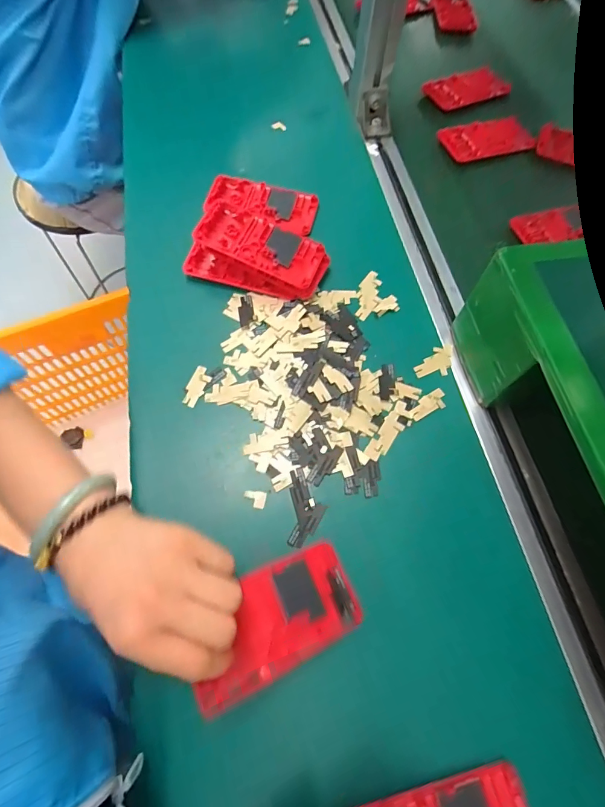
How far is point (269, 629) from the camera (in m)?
0.268
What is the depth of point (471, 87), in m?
0.548
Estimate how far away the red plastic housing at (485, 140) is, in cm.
51.1
